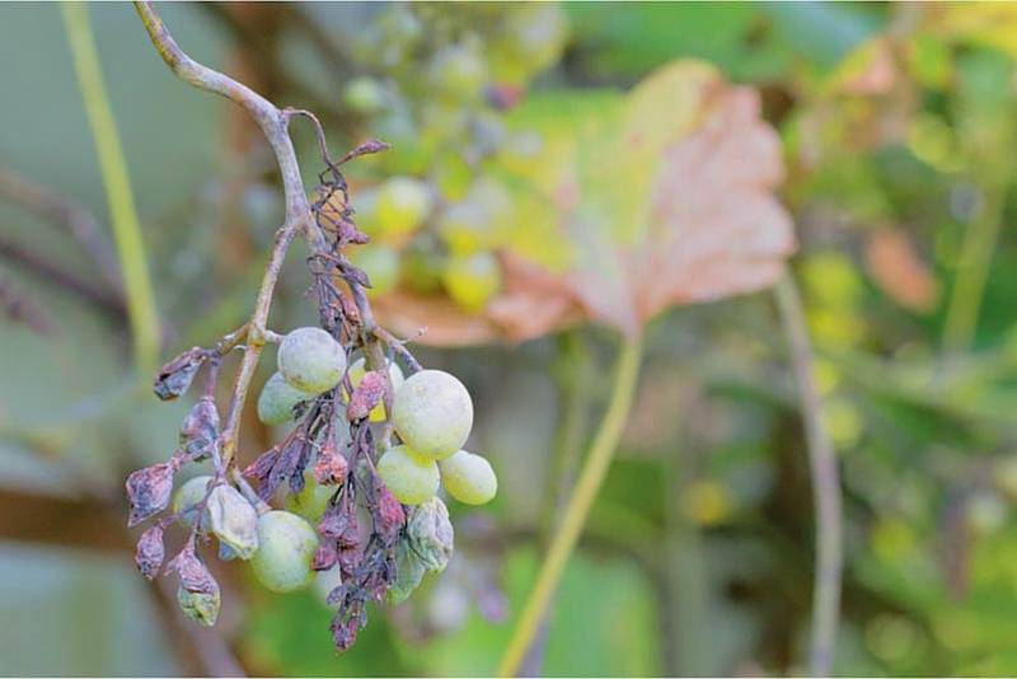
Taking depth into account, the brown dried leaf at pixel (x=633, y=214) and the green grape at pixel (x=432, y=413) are 23 cm apart.
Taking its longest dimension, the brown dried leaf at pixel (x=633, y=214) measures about 11 cm.
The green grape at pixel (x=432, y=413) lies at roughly 27 cm from the camera.
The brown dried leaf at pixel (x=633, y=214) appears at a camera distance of 49 cm.
